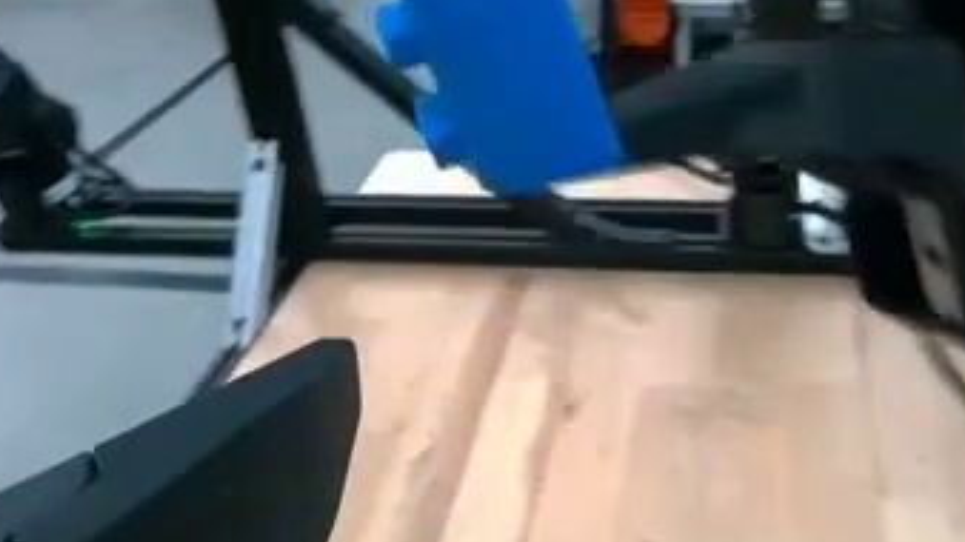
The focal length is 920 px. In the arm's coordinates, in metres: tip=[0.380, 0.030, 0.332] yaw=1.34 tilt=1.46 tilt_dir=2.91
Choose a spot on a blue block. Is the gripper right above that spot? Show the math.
Blue block: at (478, 24)
Spot straight below the gripper: below the picture
Gap right in the picture ≈ -0.024 m
Gap up in the picture ≈ 0.027 m
Picture right, in the arm's axes = (cos(yaw), sin(yaw)) = (cos(1.34), sin(1.34)) = (0.229, 0.973)
Picture up, in the arm's axes = (-sin(yaw), cos(yaw)) = (-0.973, 0.229)
Move = gap right · picture right + gap up · picture up = -0.024 · (0.229, 0.973) + 0.027 · (-0.973, 0.229) = (-0.032, -0.017) m
New position = tip + move = (0.380, 0.030) + (-0.032, -0.017) = (0.348, 0.013) m
Distance to move = √((-0.032)² + (-0.017)²) = 0.036 m
Lined up (within 0.02 m)? 0.036 ≥ 0.02, so no
